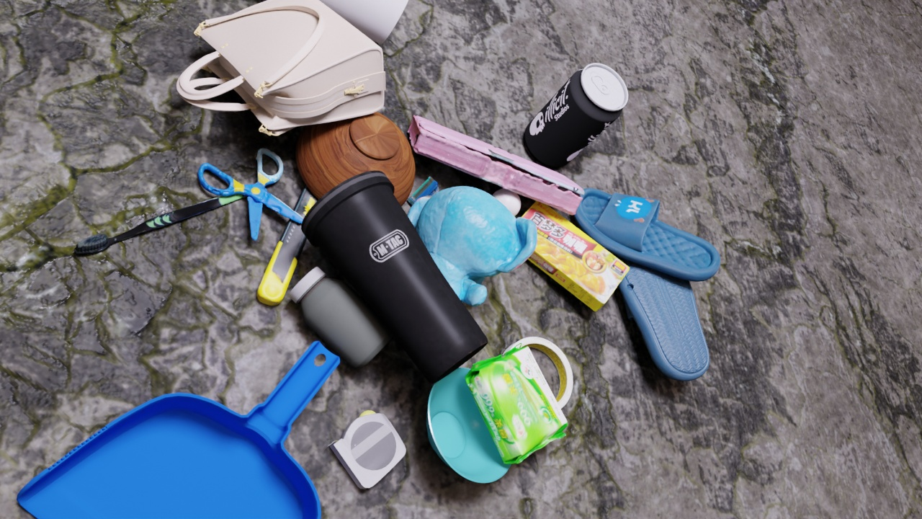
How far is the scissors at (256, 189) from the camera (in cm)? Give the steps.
Opposite edges: (264, 148), (292, 221)
Real size parallel to the image plane ≈ 8.7 cm
Size in the image = √((292 − 264)² + (221 − 148)²) = 78 px
Focal length ≈ 660 px
Distance from the camera = focal length × real size / size in the image = 660 × 8.7 / 78 = 73.6 cm
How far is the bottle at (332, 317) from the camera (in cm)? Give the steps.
Opposite edges: (301, 279), (374, 357)
Real size parallel to the image plane ≈ 11.3 cm
Size in the image = √((374 − 301)² + (357 − 279)²) = 107 px
Distance from the camera = focal length × real size / size in the image = 660 × 11.3 / 107 = 69.7 cm
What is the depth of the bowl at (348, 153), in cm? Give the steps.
Opposite edges: (296, 159), (414, 159)
Real size parallel to the image plane ≈ 13.8 cm
Size in the image = 414 − 296 = 118 px
Distance from the camera = focal length × real size / size in the image = 660 × 13.8 / 118 = 77.2 cm
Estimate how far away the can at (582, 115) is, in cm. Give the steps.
Opposite edges: (532, 159), (618, 73)
Real size parallel to the image plane ≈ 16.4 cm
Size in the image = √((618 − 532)² + (159 − 73)²) = 122 px
Distance from the camera = focal length × real size / size in the image = 660 × 16.4 / 122 = 88.7 cm
